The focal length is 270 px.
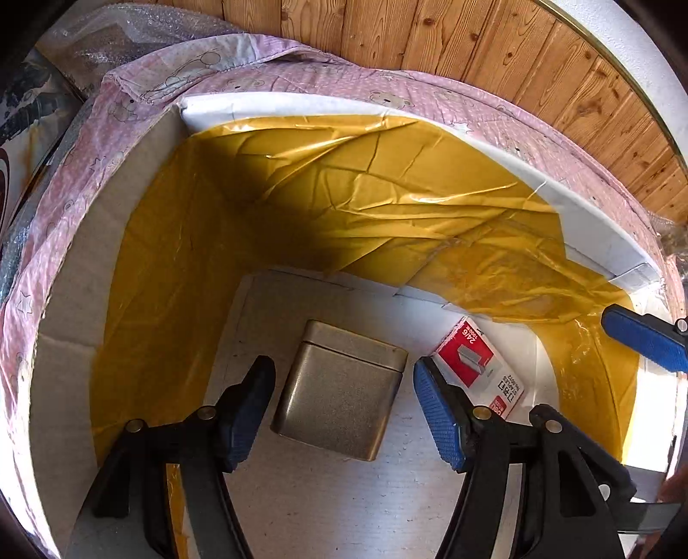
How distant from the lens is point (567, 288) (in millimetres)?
101

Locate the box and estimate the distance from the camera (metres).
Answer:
(267, 115), 0.055 metres

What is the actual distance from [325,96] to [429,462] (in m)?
0.184

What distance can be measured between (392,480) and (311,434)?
7.8 cm

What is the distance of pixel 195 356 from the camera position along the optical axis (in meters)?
0.107

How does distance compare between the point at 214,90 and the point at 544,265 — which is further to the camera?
the point at 214,90

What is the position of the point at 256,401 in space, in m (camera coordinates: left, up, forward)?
(0.034, -0.042, 0.091)

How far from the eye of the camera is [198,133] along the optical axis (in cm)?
5.8

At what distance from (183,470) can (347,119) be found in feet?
0.328

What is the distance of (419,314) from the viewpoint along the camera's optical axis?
158mm

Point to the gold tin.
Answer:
[339, 395]

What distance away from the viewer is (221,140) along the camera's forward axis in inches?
2.43

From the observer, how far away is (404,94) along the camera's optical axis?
0.254 metres

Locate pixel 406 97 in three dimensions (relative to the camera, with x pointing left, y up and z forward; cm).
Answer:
(-7.6, 23.6, 25.2)

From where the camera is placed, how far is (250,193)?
0.287ft

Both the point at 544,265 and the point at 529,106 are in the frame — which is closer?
the point at 544,265

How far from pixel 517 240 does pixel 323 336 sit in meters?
0.087

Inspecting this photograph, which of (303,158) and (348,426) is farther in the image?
(348,426)

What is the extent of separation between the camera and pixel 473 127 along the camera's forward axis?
0.246 m
